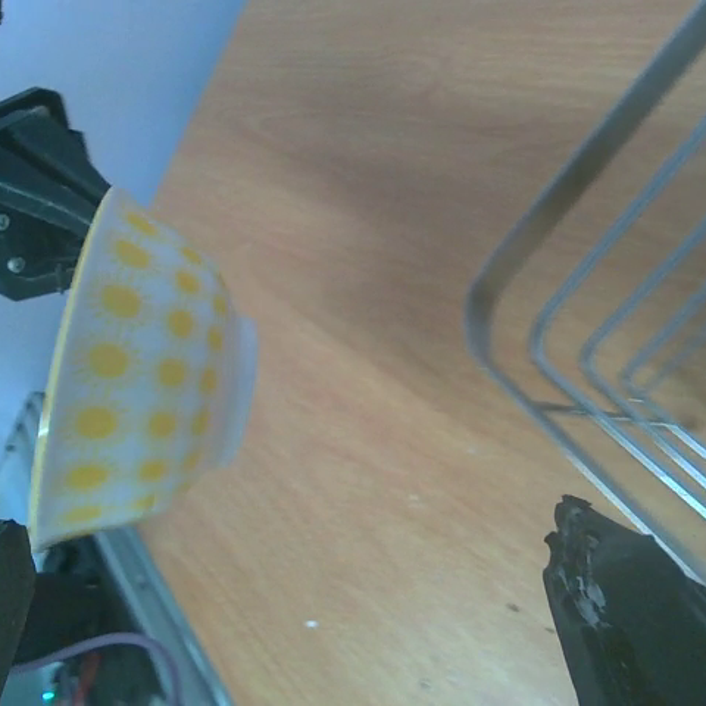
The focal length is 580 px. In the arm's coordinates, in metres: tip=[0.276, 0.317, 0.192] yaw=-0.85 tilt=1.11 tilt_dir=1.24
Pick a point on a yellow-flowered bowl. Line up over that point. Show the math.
Yellow-flowered bowl: at (150, 381)
Where the gripper would land: (633, 591)
Offset right in the image ≈ -0.055 m
Offset up in the image ≈ 0.047 m
Image right, in the arm's axes = (cos(yaw), sin(yaw)) = (cos(-0.85), sin(-0.85)) = (0.660, -0.751)
Image up, in the arm's axes = (-sin(yaw), cos(yaw)) = (0.751, 0.660)
Move = offset right × image right + offset up × image up = -0.055 × (0.660, -0.751) + 0.047 × (0.751, 0.660) = (-0.001, 0.072) m
New position = tip + move = (0.276, 0.317) + (-0.001, 0.072) = (0.275, 0.389) m
Distance to move = √((-0.001)² + 0.072²) = 0.072 m
Lined up before moving (within 0.02 m)? 0.072 ≥ 0.02, so no
